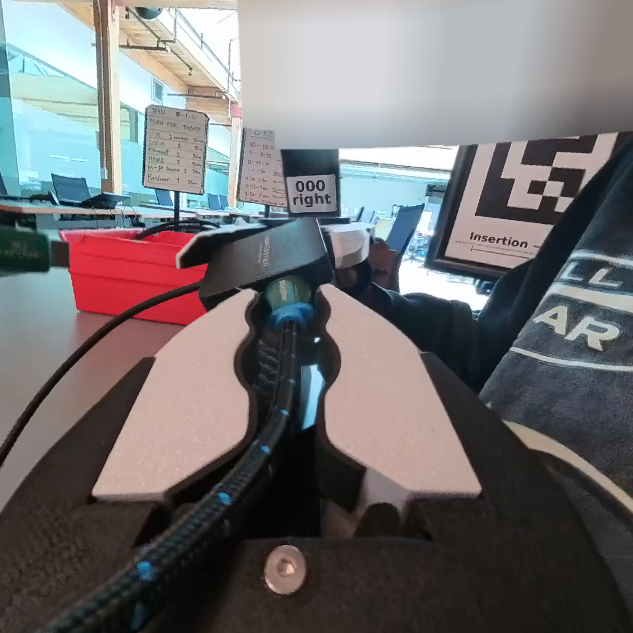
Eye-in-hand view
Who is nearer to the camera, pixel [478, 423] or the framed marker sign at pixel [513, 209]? pixel [478, 423]
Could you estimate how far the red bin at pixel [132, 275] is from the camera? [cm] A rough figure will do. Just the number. 44
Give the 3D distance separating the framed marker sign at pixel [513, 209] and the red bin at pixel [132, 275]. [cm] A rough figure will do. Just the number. 52
